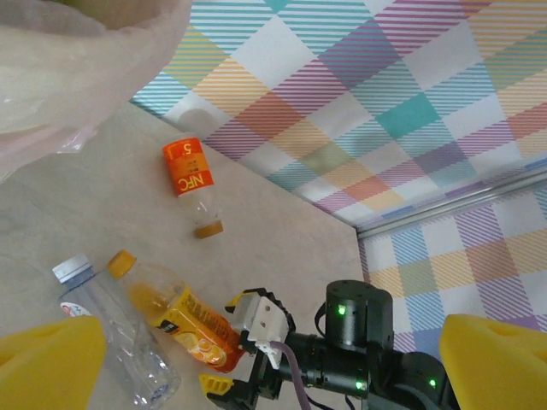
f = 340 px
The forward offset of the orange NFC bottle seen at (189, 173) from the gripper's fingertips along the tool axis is 39.4 cm.
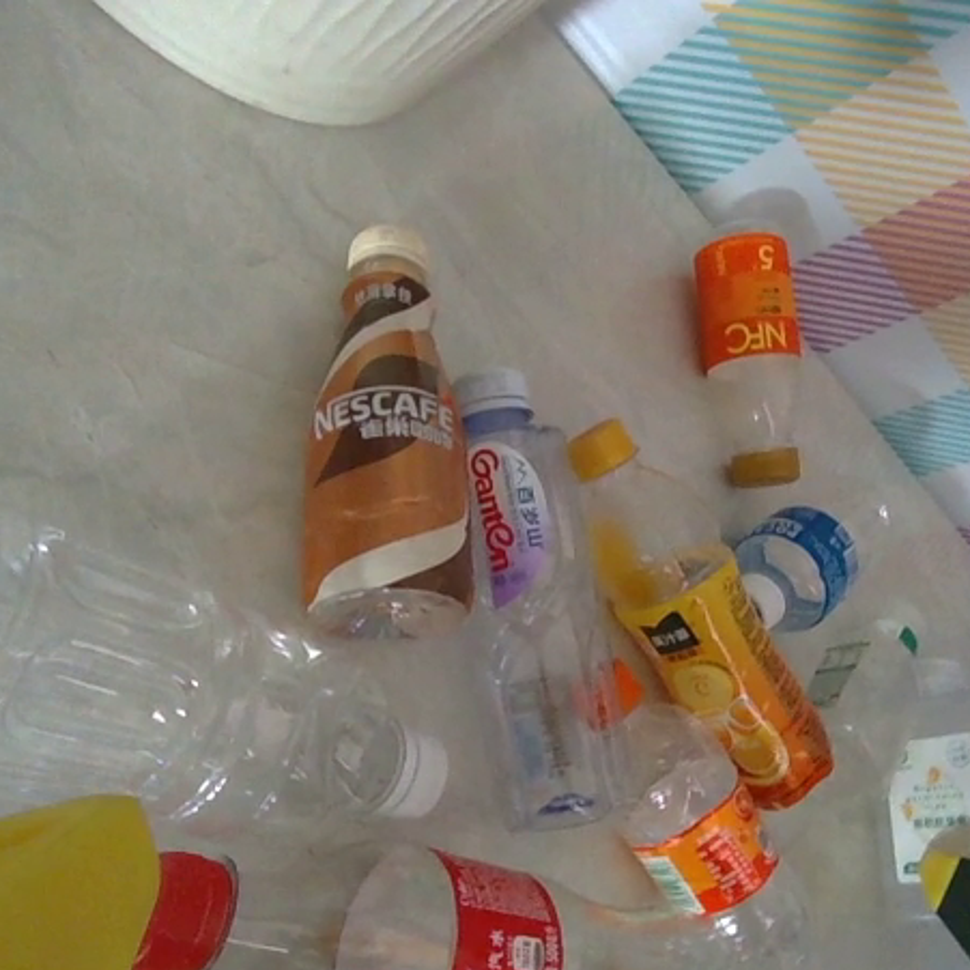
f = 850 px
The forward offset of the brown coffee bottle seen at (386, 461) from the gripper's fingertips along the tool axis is 18.9 cm.
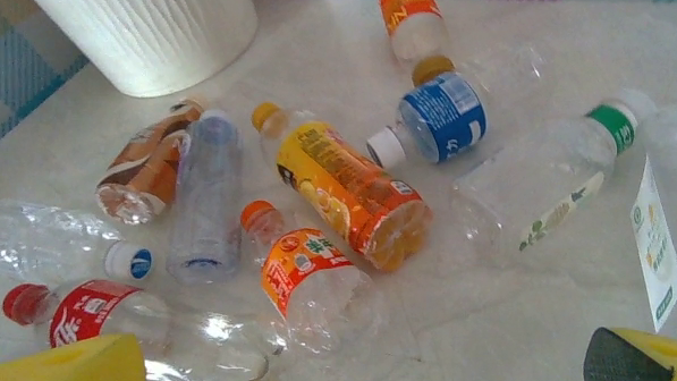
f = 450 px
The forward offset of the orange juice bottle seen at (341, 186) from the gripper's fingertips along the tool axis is 21.4 cm.
